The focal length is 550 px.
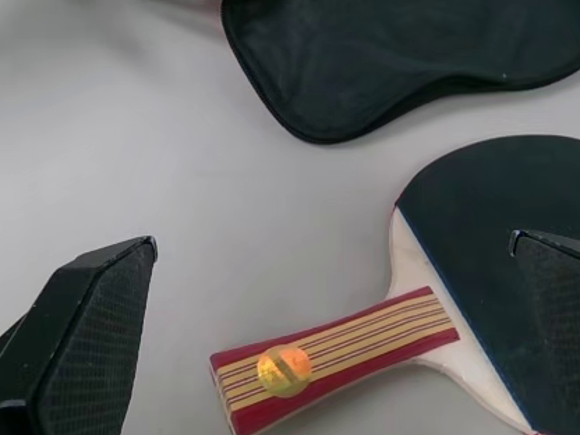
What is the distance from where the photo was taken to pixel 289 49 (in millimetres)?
307

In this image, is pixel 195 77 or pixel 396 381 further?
pixel 195 77

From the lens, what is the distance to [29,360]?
0.213 feet

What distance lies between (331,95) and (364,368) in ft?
0.505

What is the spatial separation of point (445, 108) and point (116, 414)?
26.5cm

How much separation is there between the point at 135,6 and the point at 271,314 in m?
0.205

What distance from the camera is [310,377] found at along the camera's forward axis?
0.183 meters

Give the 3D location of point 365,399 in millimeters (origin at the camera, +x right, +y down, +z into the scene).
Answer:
(30, 71, 217)

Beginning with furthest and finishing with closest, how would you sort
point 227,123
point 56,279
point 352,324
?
point 227,123 → point 352,324 → point 56,279

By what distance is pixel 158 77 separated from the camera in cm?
29.5

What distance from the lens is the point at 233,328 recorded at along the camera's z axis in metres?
0.226

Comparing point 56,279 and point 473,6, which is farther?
point 473,6

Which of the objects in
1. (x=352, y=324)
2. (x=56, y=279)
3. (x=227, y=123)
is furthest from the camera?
(x=227, y=123)

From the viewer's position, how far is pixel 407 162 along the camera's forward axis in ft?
0.927

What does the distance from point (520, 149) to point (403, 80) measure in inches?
2.84

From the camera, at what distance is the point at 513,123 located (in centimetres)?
30.3

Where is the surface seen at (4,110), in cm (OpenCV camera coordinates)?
(-14.4, -5.4, 27.1)

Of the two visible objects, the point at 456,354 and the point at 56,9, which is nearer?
the point at 456,354

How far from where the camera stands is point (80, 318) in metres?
0.071

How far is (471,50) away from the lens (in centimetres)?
31.8

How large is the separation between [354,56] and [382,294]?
14.0cm

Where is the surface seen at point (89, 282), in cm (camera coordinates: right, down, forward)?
(-2.8, 0.9, 7.7)

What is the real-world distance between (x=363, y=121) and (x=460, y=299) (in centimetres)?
10.7
